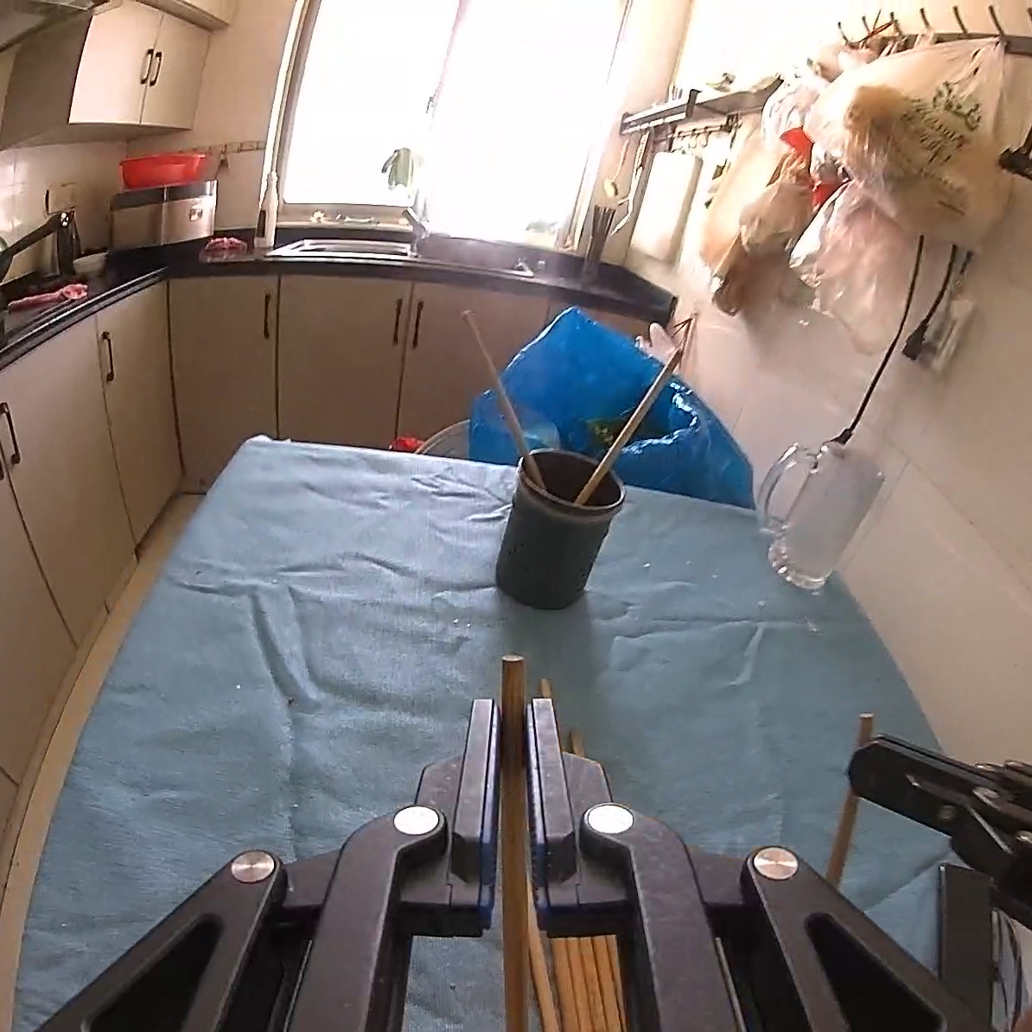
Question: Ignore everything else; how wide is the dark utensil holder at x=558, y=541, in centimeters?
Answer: 7.1 cm

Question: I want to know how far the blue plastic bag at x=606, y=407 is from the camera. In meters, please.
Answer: 0.835 m

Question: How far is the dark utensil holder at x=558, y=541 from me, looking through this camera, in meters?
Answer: 0.374 m

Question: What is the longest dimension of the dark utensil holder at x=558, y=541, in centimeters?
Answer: 12.5 cm

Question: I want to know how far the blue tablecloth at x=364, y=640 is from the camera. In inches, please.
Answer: 13.9 in

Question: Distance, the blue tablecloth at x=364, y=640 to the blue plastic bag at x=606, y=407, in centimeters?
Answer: 63.4 cm

